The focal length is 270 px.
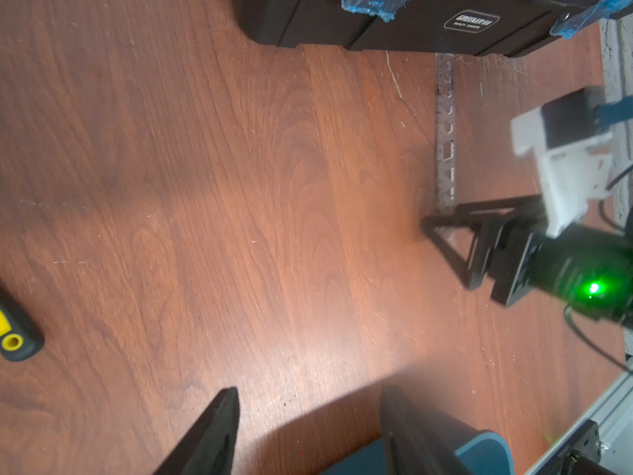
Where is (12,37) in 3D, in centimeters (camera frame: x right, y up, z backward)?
(-18.3, 11.3, -15.9)

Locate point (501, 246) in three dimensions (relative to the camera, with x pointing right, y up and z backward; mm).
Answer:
(151, -7, -219)

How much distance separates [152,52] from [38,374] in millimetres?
213

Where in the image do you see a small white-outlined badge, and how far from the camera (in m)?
[471, 21], 0.245 m

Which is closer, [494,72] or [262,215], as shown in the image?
[262,215]

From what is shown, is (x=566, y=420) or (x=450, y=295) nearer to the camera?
(x=450, y=295)

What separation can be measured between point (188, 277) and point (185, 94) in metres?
0.129

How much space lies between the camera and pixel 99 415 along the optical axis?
0.574 ft

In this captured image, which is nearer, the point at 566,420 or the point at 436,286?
the point at 436,286

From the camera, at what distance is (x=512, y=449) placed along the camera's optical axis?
368 mm

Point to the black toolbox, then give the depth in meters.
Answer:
[411, 28], 0.237 meters

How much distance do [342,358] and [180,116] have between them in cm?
23.7

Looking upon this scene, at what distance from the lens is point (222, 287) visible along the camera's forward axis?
0.208m

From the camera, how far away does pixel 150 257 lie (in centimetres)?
18.8

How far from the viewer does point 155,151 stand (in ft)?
0.622

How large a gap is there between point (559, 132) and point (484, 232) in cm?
8.1

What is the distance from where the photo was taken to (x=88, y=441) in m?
0.172

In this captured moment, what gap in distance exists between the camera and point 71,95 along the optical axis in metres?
0.170

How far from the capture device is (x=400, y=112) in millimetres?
282
